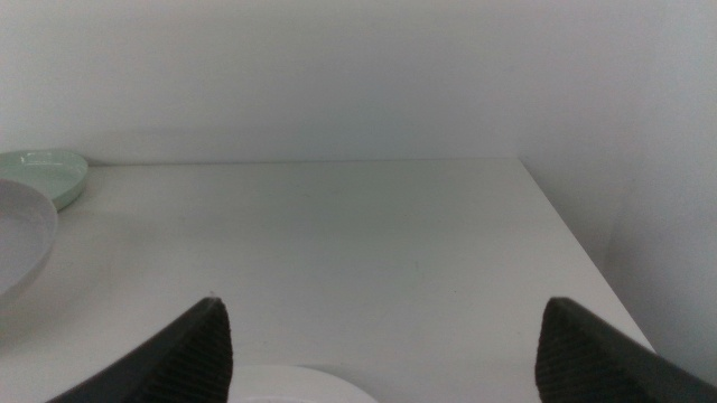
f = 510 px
the white bowl at <28, 213> lateral side relative to the gripper: Left
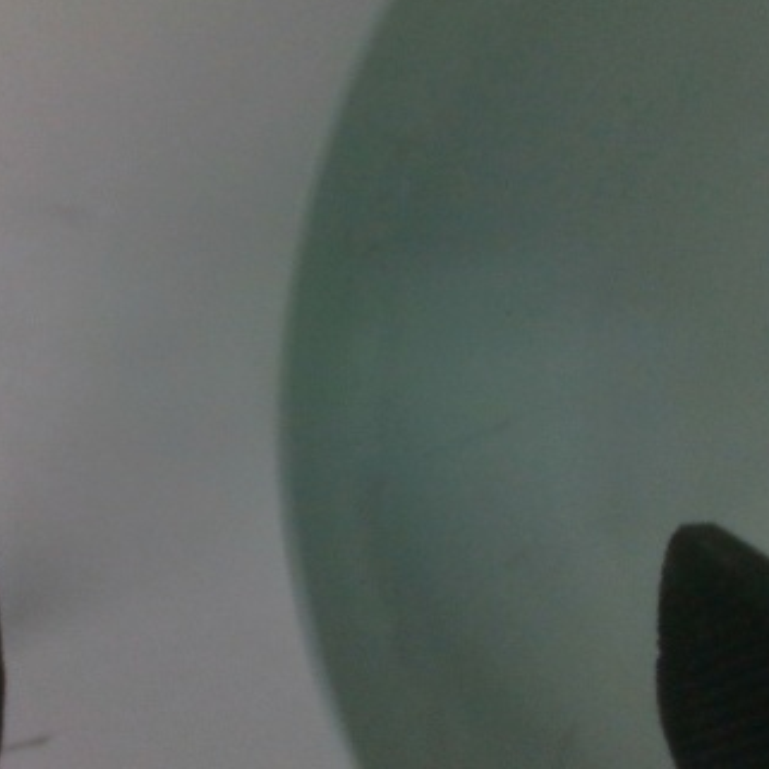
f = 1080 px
the mint green bowl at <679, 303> lateral side relative to the gripper: Right
